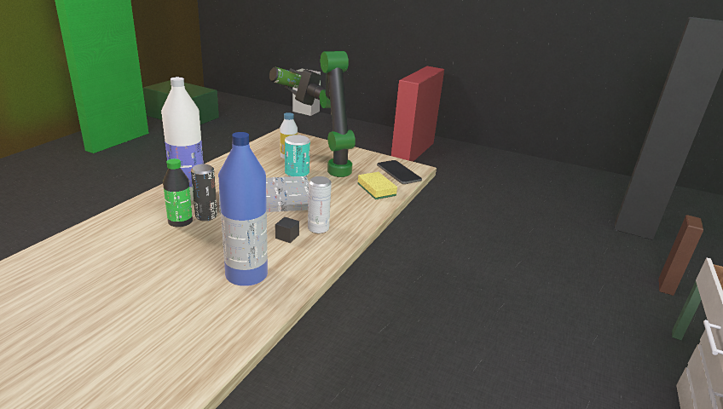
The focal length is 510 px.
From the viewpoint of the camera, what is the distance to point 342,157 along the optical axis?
1.505m

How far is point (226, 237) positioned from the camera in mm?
990

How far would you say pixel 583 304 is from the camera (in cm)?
208.2

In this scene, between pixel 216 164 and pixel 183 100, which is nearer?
pixel 183 100

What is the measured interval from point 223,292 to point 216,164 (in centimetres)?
63.4

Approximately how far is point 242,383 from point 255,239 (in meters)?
0.806

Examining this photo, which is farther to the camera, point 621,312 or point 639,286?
point 639,286

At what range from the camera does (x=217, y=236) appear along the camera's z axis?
1.189 m

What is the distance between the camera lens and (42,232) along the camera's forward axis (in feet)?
7.434

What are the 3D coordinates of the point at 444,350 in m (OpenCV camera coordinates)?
(0.295, 0.519, 1.792)

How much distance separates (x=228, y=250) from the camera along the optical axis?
1.003 meters

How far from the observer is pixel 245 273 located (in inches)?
40.13

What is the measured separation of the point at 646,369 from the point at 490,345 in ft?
1.786

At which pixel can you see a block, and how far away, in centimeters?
[286,229], 117.0 centimeters

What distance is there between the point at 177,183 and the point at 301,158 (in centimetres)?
40.2

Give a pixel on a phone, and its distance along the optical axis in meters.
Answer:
(399, 172), 1.564 meters

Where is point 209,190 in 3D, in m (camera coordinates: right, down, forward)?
(-0.364, -0.034, 1.207)

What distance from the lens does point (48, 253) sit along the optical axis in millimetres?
1083

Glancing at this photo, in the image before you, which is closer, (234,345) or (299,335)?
(234,345)

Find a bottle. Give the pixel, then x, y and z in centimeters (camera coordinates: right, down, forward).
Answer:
[243,214], at (-22.3, 1.9, 95.4)
